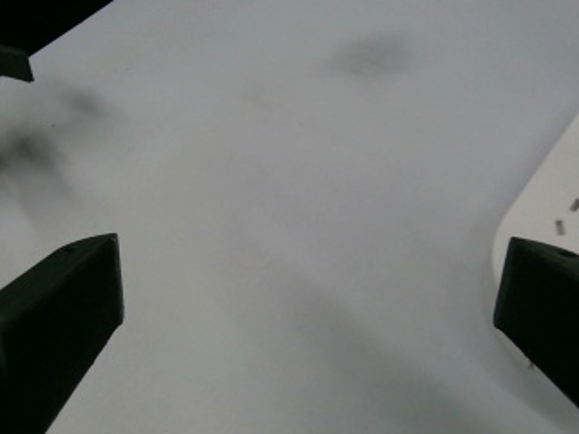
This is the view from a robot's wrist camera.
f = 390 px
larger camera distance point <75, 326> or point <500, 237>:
Point <500, 237>.
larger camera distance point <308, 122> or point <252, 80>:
Point <252, 80>.
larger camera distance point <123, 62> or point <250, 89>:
Point <123, 62>.
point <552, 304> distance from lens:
8 cm.
